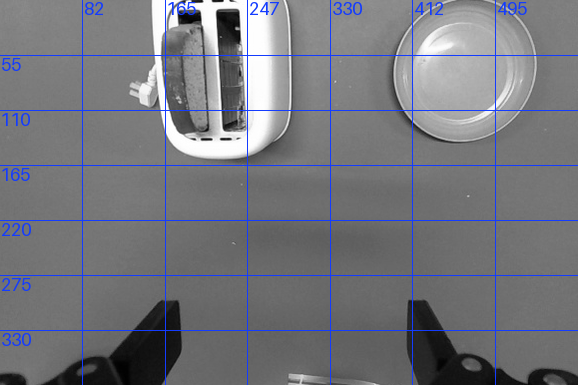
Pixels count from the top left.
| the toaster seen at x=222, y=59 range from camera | 17 in. |
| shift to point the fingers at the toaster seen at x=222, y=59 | 4 in to the left and 6 in up. |
